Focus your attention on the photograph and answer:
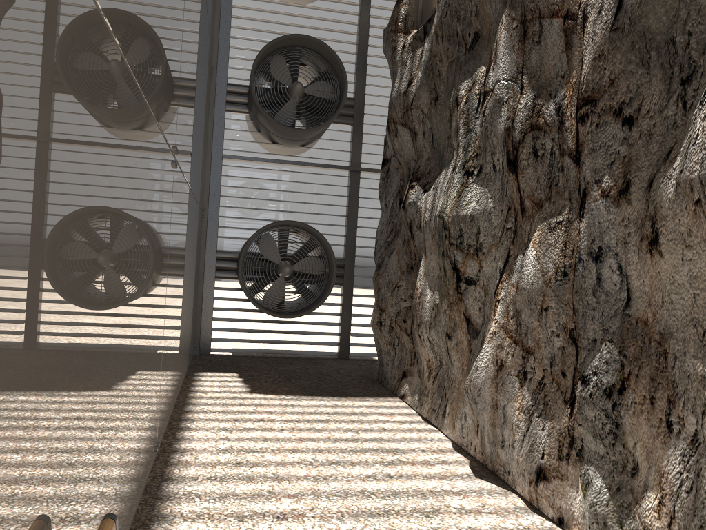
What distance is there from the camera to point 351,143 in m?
11.5

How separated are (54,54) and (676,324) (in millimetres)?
3270

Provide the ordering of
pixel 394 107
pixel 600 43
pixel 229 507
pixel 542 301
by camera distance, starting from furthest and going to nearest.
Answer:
pixel 394 107 > pixel 542 301 > pixel 229 507 > pixel 600 43

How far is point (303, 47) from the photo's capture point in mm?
10371

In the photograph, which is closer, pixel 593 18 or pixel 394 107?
pixel 593 18

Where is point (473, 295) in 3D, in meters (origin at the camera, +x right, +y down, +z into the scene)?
(1.18, 0.30, 6.02)

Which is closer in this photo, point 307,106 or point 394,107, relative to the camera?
point 394,107

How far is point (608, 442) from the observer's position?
3899 millimetres

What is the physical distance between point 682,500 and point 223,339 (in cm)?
894

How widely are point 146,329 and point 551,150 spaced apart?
327 cm

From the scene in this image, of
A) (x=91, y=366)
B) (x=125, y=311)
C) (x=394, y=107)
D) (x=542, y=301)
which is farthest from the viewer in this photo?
(x=394, y=107)

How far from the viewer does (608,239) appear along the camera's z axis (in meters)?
3.89

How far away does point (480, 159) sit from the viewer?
5.98 metres

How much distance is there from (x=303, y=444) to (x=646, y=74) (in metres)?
4.25

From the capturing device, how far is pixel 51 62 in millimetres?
1545

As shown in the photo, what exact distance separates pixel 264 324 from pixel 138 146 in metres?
8.51

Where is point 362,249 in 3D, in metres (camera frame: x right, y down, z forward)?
(0.19, -0.30, 11.74)

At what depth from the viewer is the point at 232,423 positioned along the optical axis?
649cm

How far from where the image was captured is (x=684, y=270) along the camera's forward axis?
3299 millimetres

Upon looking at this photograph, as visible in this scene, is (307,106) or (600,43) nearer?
(600,43)

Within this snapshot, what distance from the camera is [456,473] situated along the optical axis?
17.4 feet

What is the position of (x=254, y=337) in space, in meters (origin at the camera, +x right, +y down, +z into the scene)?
(-1.82, 1.35, 11.33)

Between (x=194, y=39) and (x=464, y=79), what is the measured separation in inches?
113
